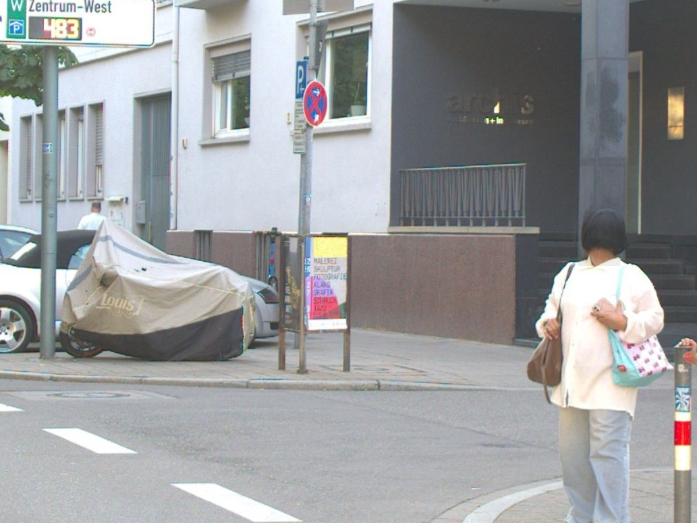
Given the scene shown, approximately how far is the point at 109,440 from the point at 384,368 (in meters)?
7.37

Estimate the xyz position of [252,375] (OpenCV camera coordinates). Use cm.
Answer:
(-88, 103, 2106)

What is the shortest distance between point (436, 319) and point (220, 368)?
6068 mm

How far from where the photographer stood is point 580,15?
29.0 metres

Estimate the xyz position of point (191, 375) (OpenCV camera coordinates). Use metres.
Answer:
(-1.42, 1.03, 21.04)

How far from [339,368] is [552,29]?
8.37 metres

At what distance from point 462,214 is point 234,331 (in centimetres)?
653

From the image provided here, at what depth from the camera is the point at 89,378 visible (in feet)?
68.8

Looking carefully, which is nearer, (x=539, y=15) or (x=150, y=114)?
(x=539, y=15)

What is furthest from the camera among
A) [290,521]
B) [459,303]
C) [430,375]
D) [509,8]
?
[509,8]

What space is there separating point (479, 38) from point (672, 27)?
249cm

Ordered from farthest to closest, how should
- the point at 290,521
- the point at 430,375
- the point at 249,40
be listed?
1. the point at 249,40
2. the point at 430,375
3. the point at 290,521

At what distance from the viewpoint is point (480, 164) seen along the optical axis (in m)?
28.6

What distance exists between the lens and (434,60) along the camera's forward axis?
28315 mm

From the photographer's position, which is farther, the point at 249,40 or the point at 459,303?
the point at 249,40

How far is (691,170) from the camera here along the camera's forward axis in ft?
88.2

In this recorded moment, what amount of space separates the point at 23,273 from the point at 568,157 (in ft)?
25.3

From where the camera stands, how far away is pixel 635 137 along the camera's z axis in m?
23.4

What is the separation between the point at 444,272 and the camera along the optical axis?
2708 cm

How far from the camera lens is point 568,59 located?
2894 cm

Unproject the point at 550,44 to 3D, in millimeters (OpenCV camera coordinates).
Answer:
(2507, -2675, 28860)

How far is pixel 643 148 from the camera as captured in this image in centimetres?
2867
